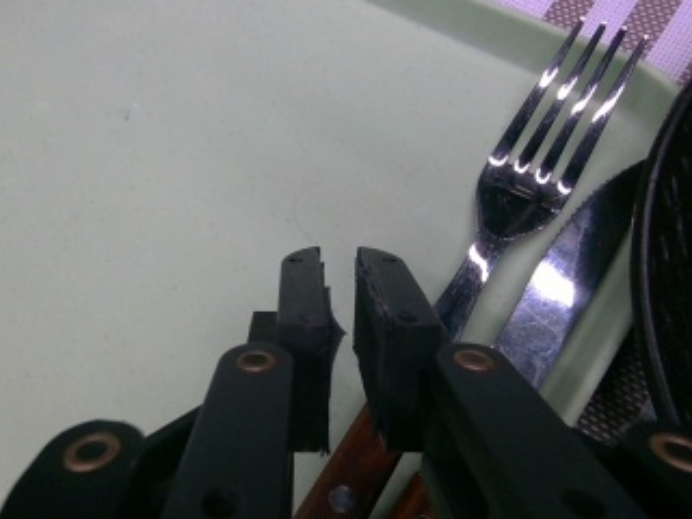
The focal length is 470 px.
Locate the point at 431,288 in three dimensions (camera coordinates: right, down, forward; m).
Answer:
(0.024, 0.008, 0.135)

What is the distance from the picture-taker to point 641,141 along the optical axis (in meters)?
0.137

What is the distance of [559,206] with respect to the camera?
0.136 m

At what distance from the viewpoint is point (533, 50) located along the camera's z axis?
0.483 ft

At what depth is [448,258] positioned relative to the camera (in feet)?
0.450

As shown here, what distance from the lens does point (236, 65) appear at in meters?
0.166

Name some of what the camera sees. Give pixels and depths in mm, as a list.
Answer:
- steel fork (515, 202): 139 mm
- knife (565, 260): 130 mm

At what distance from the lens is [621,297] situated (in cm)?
12.0

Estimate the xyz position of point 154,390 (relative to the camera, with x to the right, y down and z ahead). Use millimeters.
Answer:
(-57, 39, 134)

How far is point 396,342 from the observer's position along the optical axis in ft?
0.254

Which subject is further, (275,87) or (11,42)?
(11,42)

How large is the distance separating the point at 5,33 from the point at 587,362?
0.805 feet

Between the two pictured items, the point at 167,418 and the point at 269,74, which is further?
the point at 269,74

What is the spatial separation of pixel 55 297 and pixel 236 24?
117mm

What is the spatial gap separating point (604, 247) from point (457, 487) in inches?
3.45

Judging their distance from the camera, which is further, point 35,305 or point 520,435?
point 35,305

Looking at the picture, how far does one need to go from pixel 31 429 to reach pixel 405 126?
14.9cm

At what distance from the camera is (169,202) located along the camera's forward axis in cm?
15.2
